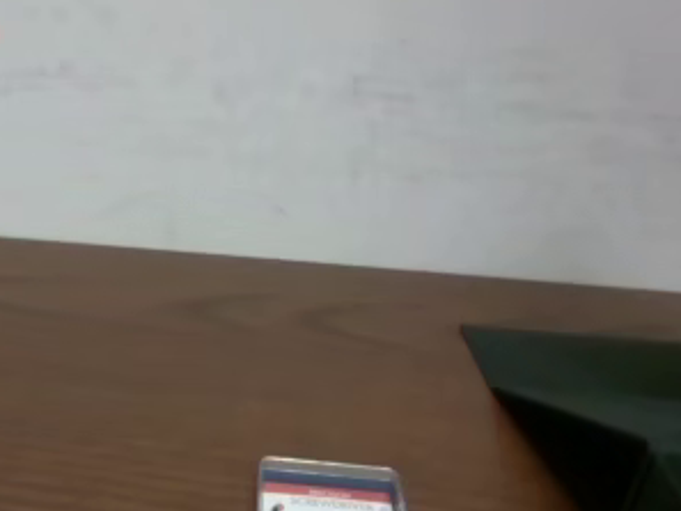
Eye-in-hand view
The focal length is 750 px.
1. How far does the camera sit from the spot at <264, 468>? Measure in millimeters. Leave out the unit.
373
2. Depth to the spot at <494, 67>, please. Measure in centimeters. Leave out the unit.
58.2
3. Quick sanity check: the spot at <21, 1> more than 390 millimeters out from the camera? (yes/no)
yes
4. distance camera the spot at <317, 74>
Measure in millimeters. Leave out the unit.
573
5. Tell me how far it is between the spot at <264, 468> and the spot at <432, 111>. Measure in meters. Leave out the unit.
0.325
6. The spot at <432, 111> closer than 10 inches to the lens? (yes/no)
no
